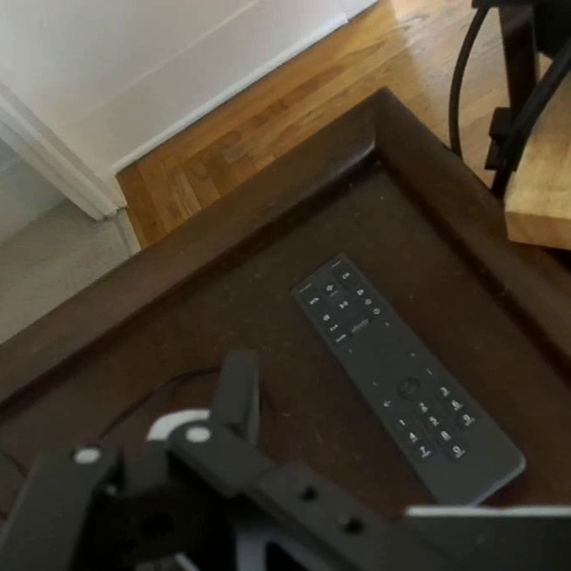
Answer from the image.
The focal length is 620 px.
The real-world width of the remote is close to 43 millimetres.
